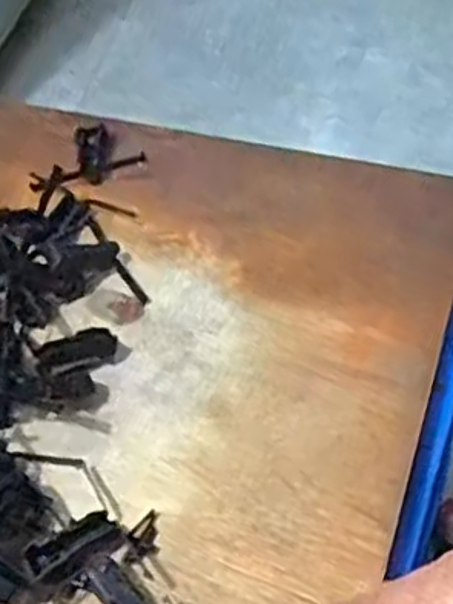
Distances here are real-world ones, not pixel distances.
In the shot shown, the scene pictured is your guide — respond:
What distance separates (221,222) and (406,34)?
28.06 inches

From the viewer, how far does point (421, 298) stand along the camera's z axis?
1.755 feet

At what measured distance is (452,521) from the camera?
2.380ft

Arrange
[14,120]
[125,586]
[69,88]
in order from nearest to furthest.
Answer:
[125,586] → [14,120] → [69,88]

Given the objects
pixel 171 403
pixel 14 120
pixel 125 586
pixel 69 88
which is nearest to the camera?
pixel 125 586

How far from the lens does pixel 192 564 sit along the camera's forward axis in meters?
0.449

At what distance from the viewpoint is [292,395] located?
1.655ft

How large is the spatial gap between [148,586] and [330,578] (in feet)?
0.305

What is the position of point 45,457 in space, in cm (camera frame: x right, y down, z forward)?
(-10.1, 8.7, 49.2)

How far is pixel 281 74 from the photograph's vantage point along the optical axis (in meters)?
1.145

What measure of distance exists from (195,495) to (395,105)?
0.755 meters

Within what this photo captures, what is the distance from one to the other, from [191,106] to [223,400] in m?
0.725

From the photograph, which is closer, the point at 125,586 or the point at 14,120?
the point at 125,586

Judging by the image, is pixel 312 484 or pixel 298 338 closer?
pixel 312 484

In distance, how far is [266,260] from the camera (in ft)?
1.856

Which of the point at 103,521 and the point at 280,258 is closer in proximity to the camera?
the point at 103,521

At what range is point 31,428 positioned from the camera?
50.5 centimetres

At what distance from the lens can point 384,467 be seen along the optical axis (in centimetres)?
46.5

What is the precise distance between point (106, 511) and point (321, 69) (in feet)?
2.752

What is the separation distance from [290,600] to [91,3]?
3.444 feet

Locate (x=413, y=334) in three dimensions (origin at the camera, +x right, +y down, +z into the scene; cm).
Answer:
(11.2, 1.9, 51.5)

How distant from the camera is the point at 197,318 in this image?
0.545m

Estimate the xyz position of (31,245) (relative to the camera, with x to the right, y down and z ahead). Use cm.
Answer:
(-12.5, -3.6, 57.2)
